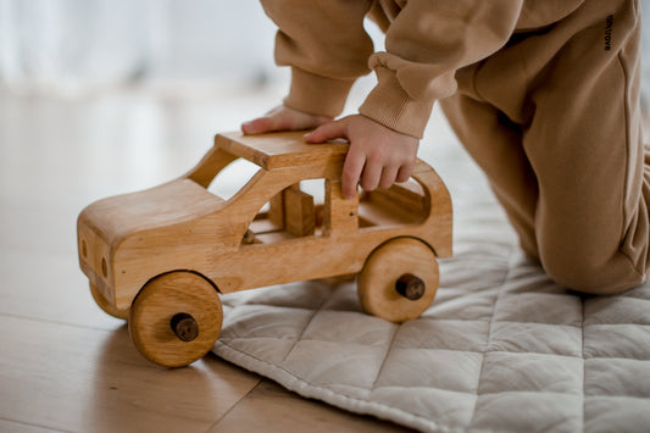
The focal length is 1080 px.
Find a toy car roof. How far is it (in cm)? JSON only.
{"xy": [281, 149], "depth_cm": 89.8}
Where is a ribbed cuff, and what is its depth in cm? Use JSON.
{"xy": [395, 106], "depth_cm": 89.5}
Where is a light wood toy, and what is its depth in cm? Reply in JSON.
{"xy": [260, 242], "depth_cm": 94.3}
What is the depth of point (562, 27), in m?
0.925
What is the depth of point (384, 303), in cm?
94.2
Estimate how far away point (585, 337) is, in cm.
89.8
